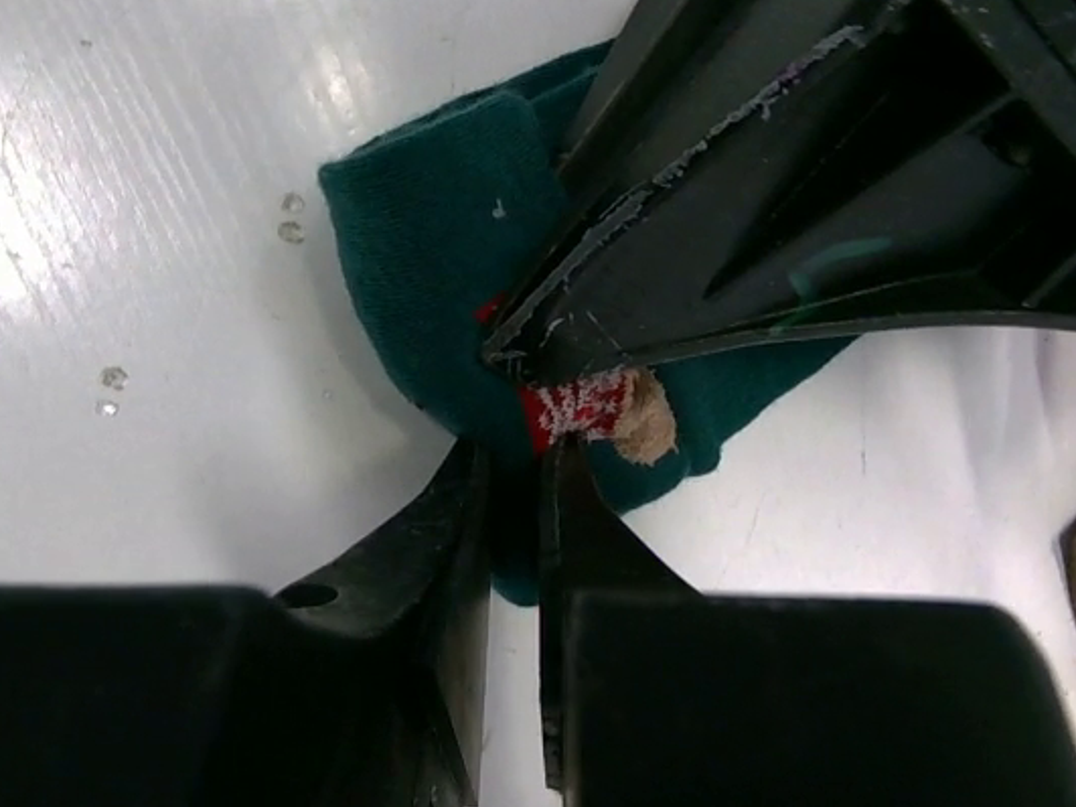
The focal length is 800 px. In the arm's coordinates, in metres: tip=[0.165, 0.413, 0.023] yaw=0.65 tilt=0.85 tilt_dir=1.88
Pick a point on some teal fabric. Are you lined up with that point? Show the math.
Teal fabric: pixel (448, 201)
Where the gripper would land, going straight down: (499, 436)
Error right in the picture ≈ -0.019 m
Error up in the picture ≈ 0.043 m
Picture right, in the arm's axes = (cos(yaw), sin(yaw)) = (cos(0.65), sin(0.65)) = (0.796, 0.605)
Picture up, in the arm's axes = (-sin(yaw), cos(yaw)) = (-0.605, 0.796)
Move = error right × picture right + error up × picture up = -0.019 × (0.796, 0.605) + 0.043 × (-0.605, 0.796) = (-0.041, 0.023) m
Goal = tip + move = (0.165, 0.413) + (-0.041, 0.023) = (0.124, 0.436) m
Distance to move = √((-0.041)² + 0.023²) = 0.047 m
Lined up (within 0.02 m)? 0.047 ≥ 0.02, so no
